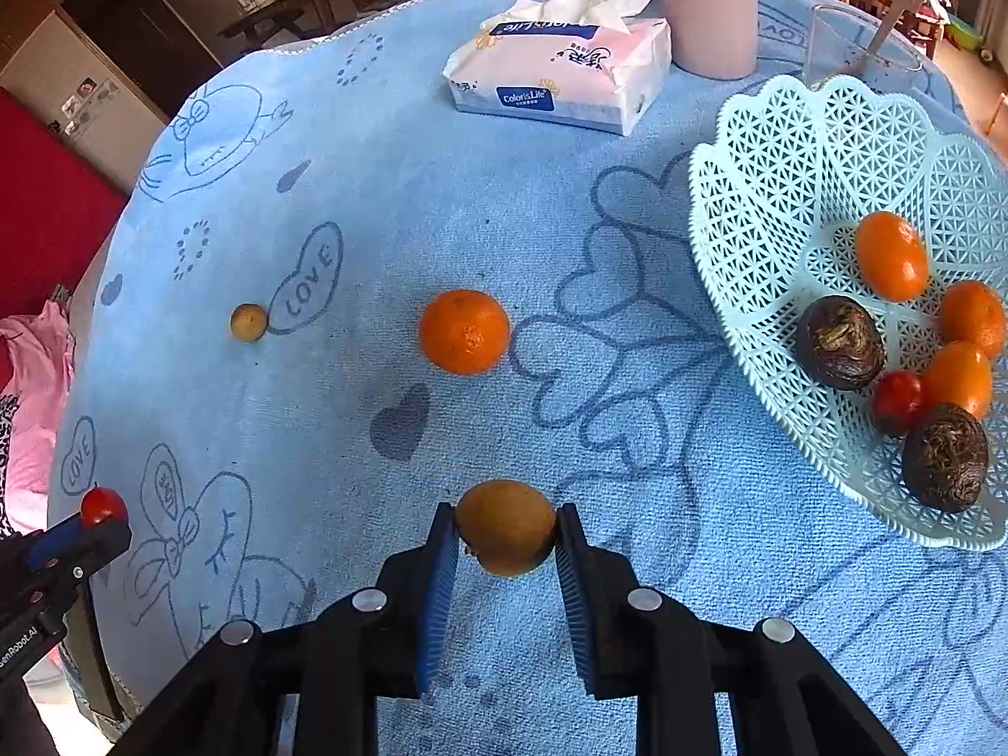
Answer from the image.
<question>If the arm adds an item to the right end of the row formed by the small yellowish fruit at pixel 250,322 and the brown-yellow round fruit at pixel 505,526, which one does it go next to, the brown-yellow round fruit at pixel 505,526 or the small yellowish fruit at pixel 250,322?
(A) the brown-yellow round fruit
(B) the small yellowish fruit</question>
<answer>(A) the brown-yellow round fruit</answer>
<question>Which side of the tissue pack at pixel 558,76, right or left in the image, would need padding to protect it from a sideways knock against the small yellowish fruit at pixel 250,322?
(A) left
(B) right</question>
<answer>(A) left</answer>
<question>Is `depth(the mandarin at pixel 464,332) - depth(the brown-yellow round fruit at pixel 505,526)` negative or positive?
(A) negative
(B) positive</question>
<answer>(B) positive</answer>
